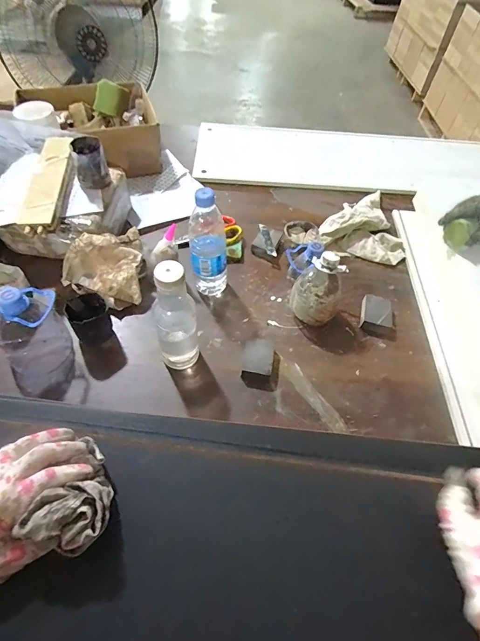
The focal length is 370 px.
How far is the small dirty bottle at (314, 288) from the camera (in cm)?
65.7
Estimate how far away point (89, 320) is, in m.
0.601
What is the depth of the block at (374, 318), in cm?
69.7
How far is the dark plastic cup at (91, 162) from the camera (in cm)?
71.8
